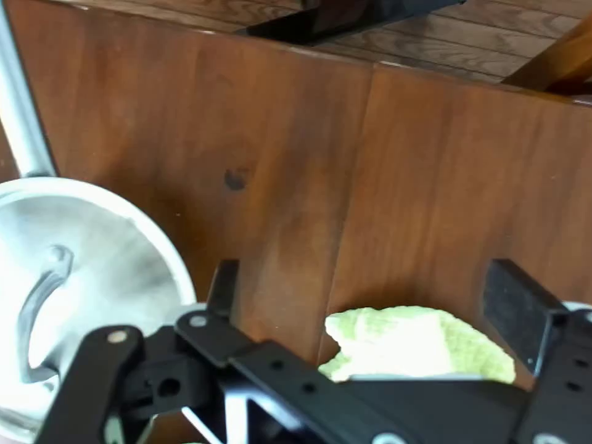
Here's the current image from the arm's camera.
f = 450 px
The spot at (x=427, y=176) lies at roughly 39 cm from the camera.
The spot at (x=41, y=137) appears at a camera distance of 29 cm.
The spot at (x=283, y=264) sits 39 cm from the camera.
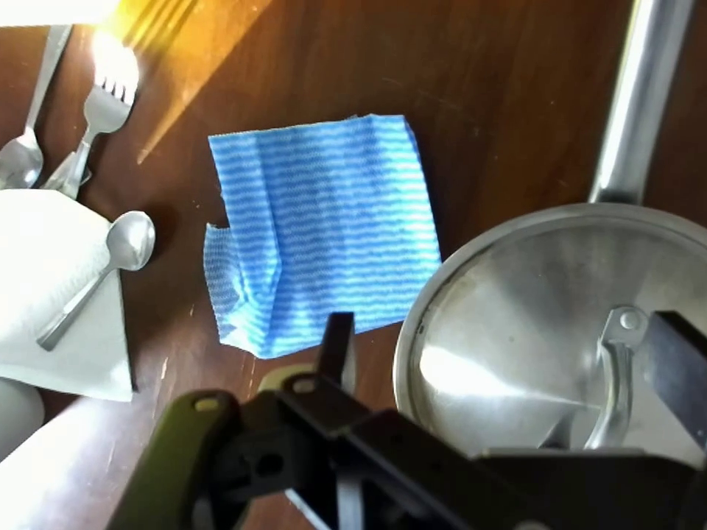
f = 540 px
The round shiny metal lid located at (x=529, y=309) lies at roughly 25 cm from the camera.
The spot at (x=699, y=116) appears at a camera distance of 29 cm.
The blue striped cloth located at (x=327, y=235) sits 35 cm from the camera.
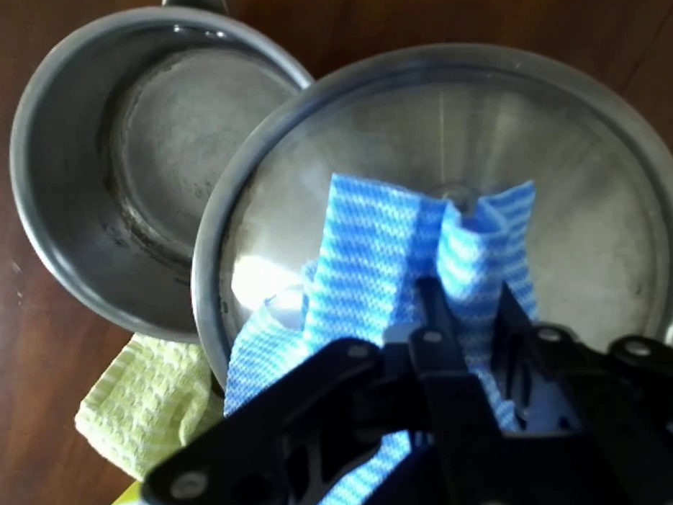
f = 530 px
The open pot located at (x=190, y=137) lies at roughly 31 cm from the camera.
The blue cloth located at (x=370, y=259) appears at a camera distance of 16 cm.
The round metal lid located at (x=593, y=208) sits 19 cm from the camera.
